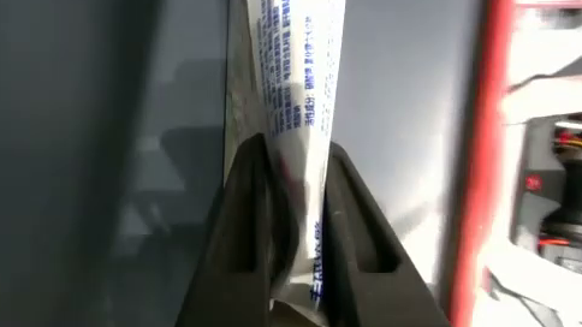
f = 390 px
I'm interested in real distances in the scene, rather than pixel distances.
Say how far the point at [81, 158] is from the point at [207, 108]. Answer: 2.7 inches
For my depth test, please say which of the point at [548, 131] and the point at [81, 158] is the farther object. Answer: The point at [548, 131]
i need the depth for the point at [148, 229] Answer: 6.9 inches
So is the point at [130, 320] further from the camera than 5 inches, would you say? Answer: Yep
Measure the point at [548, 131] to the point at [379, 185], straight line. Answer: 31.1 inches
Find the distance between the point at [207, 108] and the camera. Answer: 7.0 inches
Could you estimate how far the point at [386, 185] is from the camera? Answer: 6.4 inches
